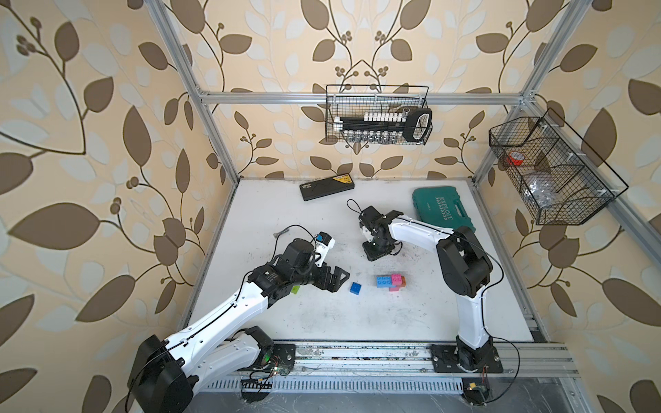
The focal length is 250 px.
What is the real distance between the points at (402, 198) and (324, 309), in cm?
58.0
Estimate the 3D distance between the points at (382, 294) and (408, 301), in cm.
8.9
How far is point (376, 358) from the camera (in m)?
0.768
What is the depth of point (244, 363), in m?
0.608
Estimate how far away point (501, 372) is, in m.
0.731
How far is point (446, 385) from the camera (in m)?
0.713
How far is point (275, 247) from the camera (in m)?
0.628
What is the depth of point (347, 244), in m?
1.010
